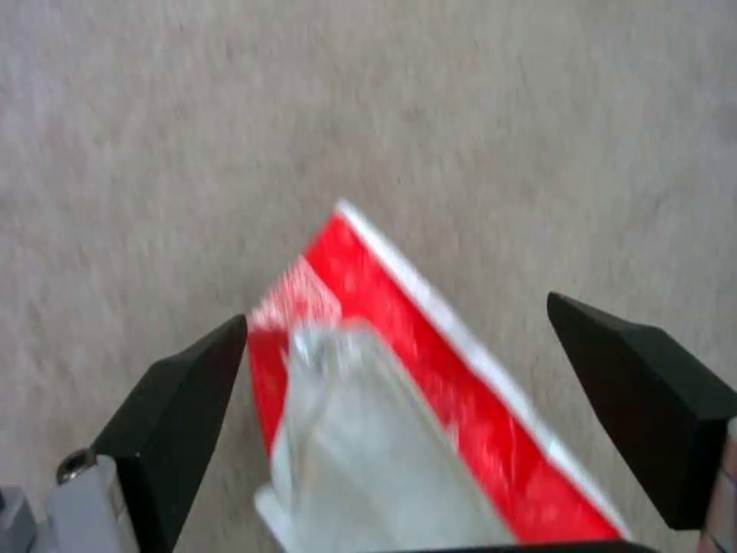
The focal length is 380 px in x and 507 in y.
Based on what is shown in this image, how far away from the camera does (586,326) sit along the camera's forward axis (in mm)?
108

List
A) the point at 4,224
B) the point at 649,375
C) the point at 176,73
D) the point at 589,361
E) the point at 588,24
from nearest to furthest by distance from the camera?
the point at 649,375, the point at 589,361, the point at 4,224, the point at 176,73, the point at 588,24

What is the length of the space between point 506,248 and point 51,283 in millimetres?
208

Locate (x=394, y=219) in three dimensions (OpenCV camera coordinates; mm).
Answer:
(13, -20, 192)

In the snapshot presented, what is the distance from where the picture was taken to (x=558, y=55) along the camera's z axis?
25.5cm

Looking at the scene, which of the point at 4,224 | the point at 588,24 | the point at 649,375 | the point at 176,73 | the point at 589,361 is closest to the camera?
the point at 649,375

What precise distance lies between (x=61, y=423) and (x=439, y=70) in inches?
8.90

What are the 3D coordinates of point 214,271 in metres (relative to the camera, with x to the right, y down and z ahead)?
(-0.068, 0.000, 0.168)

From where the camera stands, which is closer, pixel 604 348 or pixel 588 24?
pixel 604 348

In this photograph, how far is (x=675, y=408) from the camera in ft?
0.25

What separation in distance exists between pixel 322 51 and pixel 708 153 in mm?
258

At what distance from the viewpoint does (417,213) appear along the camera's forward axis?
19.6cm

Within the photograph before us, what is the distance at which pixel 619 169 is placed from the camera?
0.764 ft

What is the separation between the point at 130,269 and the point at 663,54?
35.9 cm

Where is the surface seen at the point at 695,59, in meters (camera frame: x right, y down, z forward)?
(0.244, -0.119, 0.282)

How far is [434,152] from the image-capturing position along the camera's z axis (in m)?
0.21

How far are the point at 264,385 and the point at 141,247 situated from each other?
78 millimetres

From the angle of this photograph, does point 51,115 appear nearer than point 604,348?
No

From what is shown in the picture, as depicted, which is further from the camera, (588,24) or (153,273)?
(588,24)

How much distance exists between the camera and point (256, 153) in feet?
0.62

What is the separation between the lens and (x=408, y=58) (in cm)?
22.9

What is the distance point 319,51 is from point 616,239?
18.8 cm

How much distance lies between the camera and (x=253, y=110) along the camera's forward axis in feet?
0.65
